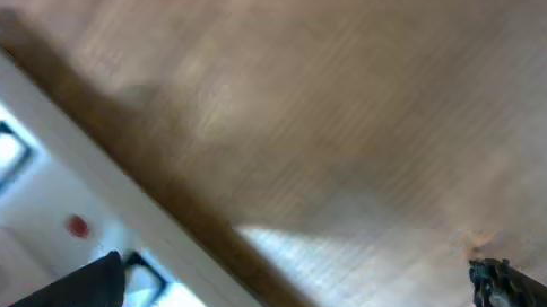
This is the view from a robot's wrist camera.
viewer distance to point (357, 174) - 103 millimeters
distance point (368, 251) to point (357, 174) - 24 millimeters
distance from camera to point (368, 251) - 107 millimeters
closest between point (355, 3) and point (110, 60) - point (355, 3)
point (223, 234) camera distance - 121 millimeters
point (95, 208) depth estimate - 108 millimeters
